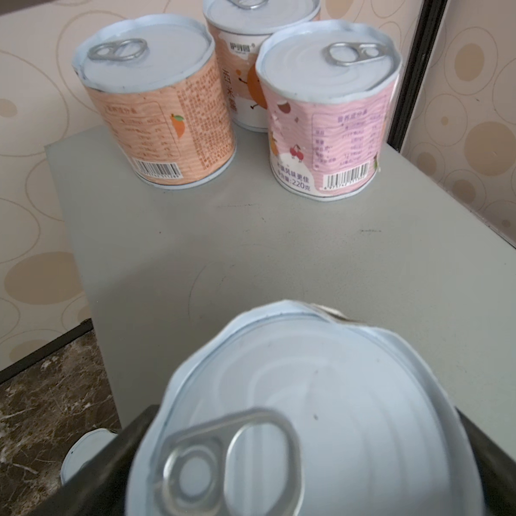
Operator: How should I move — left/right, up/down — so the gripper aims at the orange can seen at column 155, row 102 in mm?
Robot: Left by 71 mm, up by 88 mm
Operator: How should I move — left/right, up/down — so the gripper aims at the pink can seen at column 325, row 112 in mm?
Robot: Right by 13 mm, up by 84 mm
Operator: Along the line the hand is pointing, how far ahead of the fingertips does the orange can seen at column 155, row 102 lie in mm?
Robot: 102 mm
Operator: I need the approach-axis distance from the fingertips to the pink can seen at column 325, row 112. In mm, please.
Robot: 89 mm
